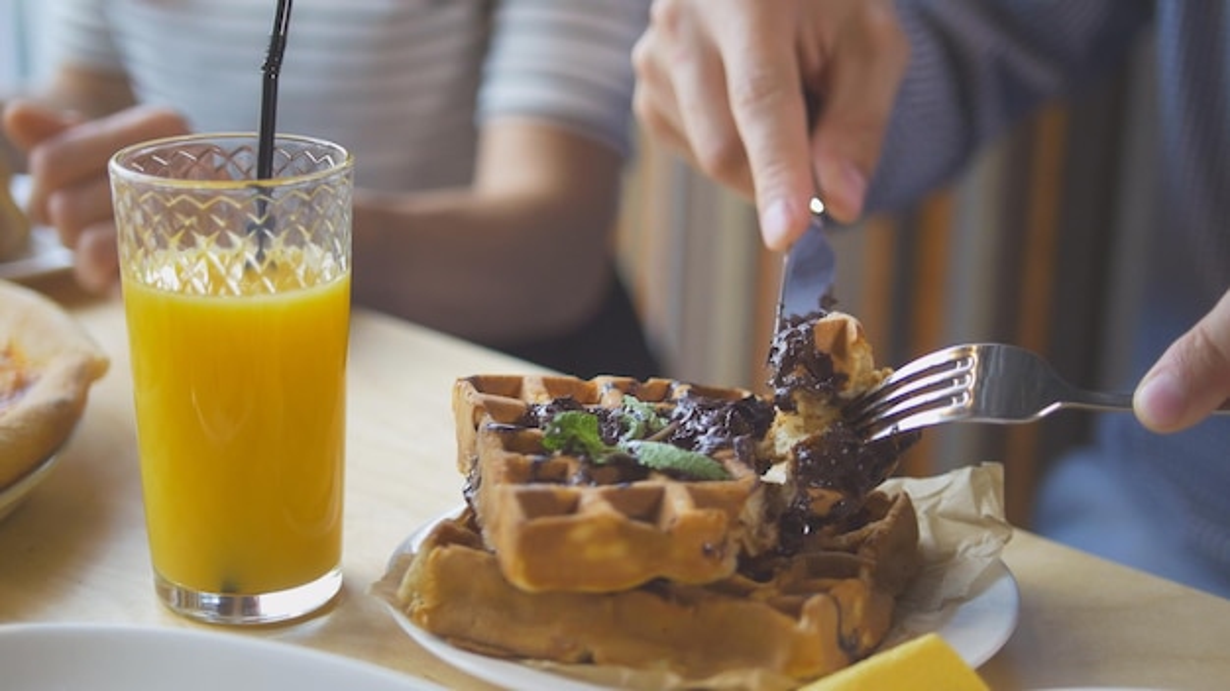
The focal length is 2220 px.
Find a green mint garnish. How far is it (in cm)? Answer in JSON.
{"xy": [629, 442], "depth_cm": 61.9}
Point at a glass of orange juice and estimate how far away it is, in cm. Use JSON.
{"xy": [236, 366], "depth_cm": 61.4}
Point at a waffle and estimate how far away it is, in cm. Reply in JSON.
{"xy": [680, 615], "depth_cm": 58.2}
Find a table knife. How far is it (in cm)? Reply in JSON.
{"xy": [806, 269], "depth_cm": 74.1}
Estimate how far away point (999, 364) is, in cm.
60.8
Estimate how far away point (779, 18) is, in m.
0.774
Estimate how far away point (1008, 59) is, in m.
0.986
